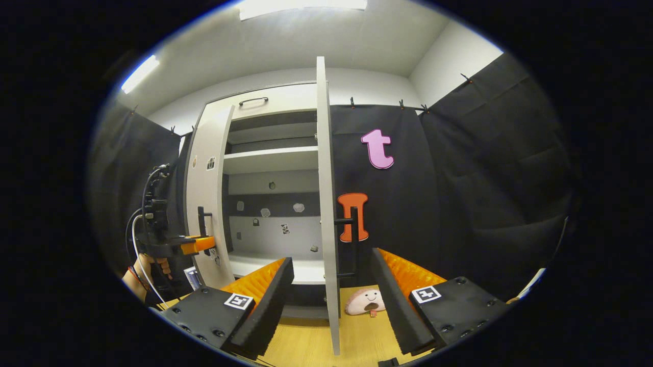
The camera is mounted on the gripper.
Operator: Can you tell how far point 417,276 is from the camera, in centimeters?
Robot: Close to 7.8 centimetres.
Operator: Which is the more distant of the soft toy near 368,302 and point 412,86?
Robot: Point 412,86 lies farther out.
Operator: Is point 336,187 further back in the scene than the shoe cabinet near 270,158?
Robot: Yes.
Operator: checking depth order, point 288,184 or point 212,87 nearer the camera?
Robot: It looks like point 288,184 is nearer.
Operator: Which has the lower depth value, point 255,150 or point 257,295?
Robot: Should be point 257,295.
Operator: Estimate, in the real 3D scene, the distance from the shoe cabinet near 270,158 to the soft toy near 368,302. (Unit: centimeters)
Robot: Around 34.6 centimetres.
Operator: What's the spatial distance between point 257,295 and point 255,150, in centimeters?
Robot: Approximately 31.4 centimetres.
